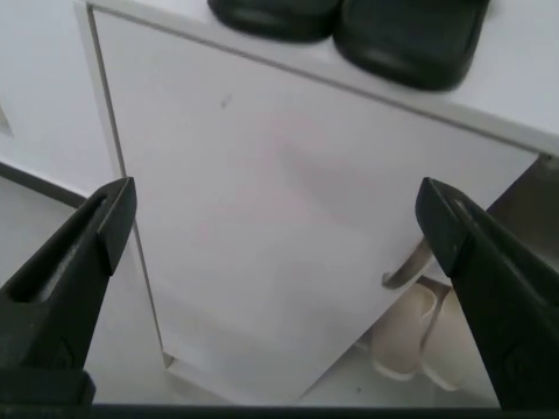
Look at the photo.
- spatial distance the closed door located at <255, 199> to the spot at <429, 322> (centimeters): 46
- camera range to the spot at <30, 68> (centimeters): 71
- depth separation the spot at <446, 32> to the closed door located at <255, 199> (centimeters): 9
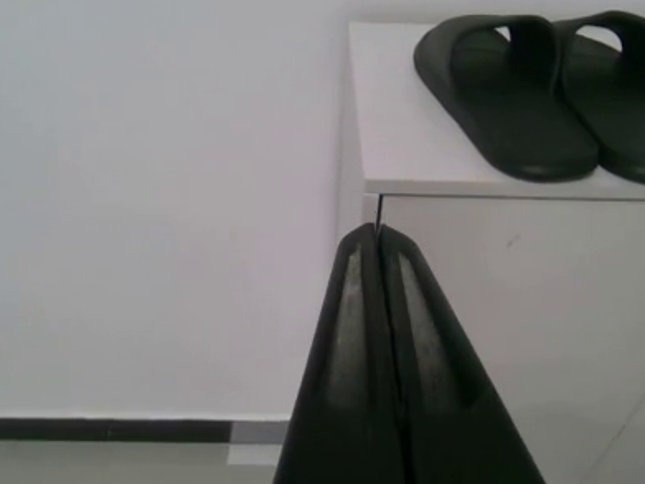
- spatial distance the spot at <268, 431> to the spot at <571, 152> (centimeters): 85
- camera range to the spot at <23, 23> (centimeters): 58
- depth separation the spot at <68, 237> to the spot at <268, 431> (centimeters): 29
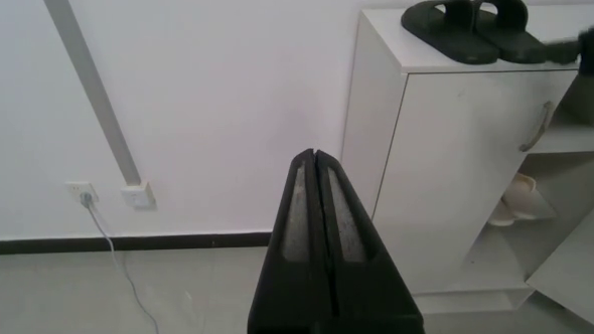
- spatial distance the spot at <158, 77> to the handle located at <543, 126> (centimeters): 80
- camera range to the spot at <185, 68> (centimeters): 77
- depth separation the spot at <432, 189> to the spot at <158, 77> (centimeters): 11
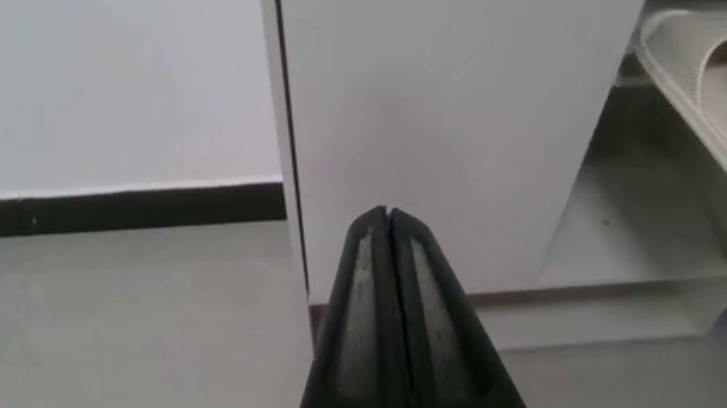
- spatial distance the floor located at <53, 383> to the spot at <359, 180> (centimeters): 52
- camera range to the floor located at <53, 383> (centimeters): 70
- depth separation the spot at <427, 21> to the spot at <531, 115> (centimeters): 7
